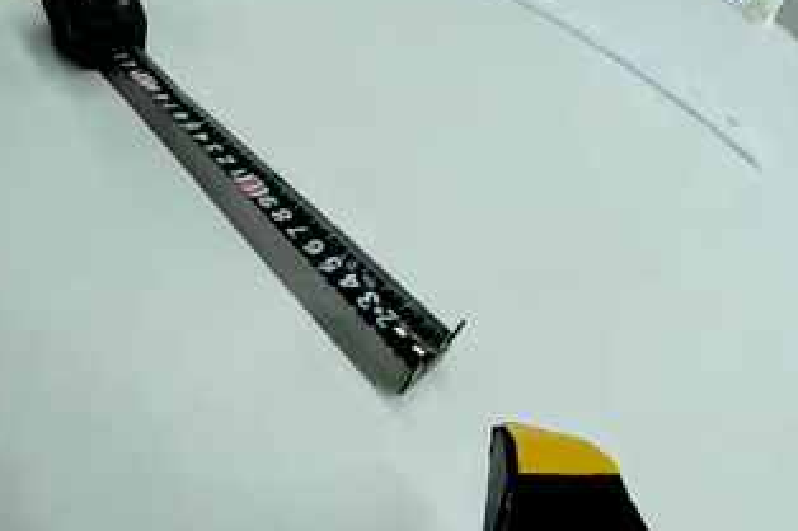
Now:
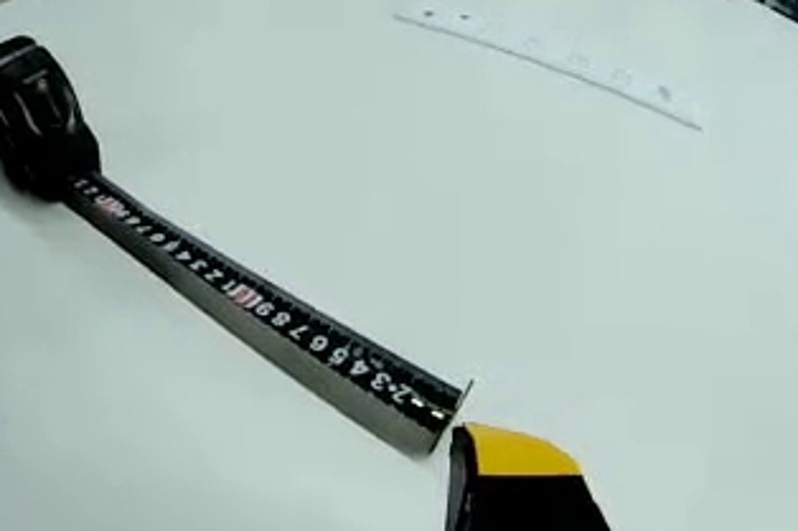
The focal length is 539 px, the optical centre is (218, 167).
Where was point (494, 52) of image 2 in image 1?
[568, 34]
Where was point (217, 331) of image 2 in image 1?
[214, 214]
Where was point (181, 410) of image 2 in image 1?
[155, 283]
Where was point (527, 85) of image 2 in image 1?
[594, 72]
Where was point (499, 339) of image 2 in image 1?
[504, 300]
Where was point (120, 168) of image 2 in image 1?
[166, 52]
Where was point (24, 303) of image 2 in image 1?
[34, 153]
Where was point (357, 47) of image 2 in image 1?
out of view
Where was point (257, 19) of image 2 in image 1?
out of view
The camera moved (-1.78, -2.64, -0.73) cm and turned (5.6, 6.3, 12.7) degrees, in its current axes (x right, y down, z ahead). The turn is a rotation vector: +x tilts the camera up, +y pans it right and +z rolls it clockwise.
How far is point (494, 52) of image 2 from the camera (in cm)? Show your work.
Match in image 1: (568, 34)
Lens distortion: too large to triangulate
Depth by eye ≈ 39.0 cm
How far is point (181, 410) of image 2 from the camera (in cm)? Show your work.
Match in image 1: (155, 283)
Lens distortion: too large to triangulate
Depth by eye ≈ 19.4 cm
